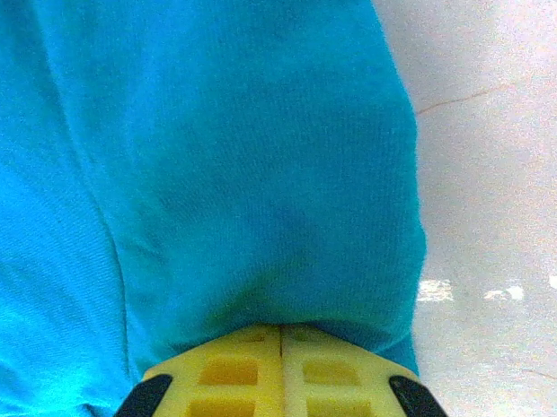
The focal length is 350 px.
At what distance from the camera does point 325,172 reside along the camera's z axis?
0.069 metres

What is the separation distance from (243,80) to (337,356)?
57mm

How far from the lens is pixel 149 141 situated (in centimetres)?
7.0

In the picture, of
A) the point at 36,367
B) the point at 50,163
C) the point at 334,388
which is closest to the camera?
the point at 334,388

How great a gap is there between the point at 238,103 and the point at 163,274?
46mm

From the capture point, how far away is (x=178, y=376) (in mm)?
63

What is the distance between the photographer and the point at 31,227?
0.087 metres

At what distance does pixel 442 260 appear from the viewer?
0.074 meters

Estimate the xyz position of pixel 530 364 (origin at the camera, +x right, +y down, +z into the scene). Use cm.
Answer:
(5.8, 3.6, 8.0)

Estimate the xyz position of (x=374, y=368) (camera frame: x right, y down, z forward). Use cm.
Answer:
(1.8, 3.0, 6.6)

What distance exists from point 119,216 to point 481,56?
0.079m

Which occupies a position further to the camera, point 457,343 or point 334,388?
point 457,343

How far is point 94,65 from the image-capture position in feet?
0.234

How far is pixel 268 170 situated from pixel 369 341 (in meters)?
0.046

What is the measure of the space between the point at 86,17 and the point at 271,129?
4.2 centimetres

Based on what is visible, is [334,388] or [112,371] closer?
[334,388]

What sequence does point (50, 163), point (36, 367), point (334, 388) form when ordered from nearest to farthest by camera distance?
point (334, 388), point (50, 163), point (36, 367)

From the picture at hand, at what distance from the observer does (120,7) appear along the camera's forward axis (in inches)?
2.59

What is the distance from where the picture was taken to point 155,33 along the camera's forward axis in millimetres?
66

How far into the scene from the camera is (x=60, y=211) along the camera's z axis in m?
0.085

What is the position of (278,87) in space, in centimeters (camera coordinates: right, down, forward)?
(0.0, -2.2, 6.4)

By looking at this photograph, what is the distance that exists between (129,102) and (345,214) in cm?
4.9
